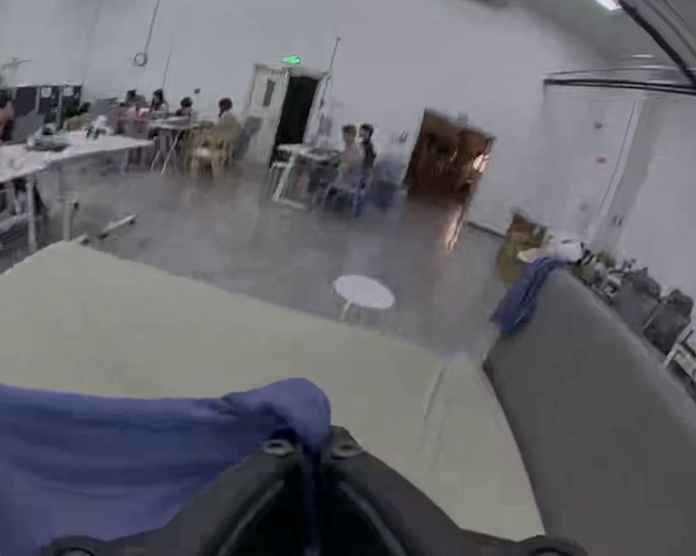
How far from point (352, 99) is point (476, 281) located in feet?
14.189

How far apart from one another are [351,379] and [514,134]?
7.150 m

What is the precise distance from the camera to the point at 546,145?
6.218 m

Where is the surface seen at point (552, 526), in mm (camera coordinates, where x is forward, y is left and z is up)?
(627, -582, -663)

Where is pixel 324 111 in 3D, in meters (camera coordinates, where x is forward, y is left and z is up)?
(6.070, 0.403, 3.328)

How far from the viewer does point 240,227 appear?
3.218 m

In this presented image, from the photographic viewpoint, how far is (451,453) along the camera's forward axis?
2.763 ft

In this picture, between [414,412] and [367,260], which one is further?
[367,260]

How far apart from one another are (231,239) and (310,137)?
4162mm

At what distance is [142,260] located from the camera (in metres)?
2.106

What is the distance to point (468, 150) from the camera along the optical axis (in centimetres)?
660.0

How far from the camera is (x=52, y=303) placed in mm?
815

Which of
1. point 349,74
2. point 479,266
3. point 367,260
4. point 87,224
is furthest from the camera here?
point 349,74

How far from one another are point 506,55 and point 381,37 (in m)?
2.656

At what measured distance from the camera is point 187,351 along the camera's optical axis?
89.2 cm

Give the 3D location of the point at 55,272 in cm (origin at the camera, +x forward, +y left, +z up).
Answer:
(94.8, 112.7, 3.0)

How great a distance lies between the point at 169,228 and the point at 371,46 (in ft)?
17.684

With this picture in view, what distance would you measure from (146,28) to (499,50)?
754.2cm

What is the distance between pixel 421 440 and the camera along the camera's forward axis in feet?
2.822

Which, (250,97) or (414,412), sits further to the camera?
(250,97)

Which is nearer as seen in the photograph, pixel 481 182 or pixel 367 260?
pixel 367 260

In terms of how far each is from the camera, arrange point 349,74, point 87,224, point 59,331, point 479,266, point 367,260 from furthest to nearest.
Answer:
point 349,74 → point 479,266 → point 367,260 → point 87,224 → point 59,331

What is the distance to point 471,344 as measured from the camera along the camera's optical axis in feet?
8.433
